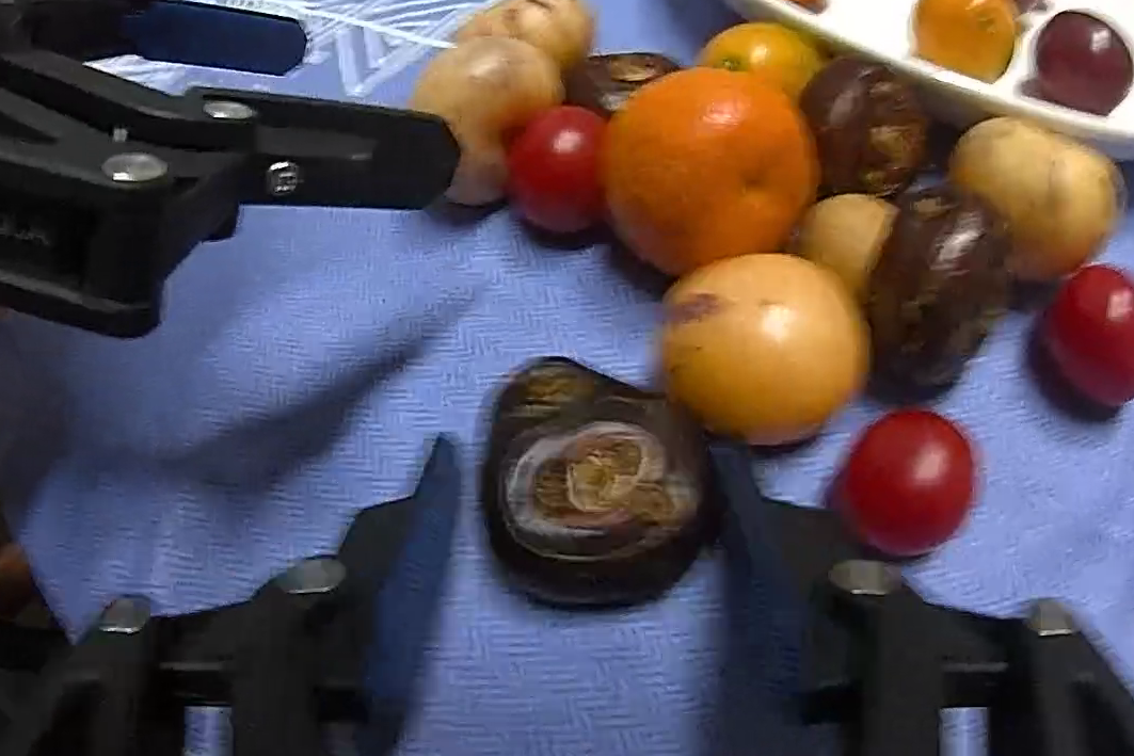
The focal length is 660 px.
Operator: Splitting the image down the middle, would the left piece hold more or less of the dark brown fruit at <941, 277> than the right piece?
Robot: less
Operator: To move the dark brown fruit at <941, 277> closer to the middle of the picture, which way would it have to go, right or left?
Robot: left
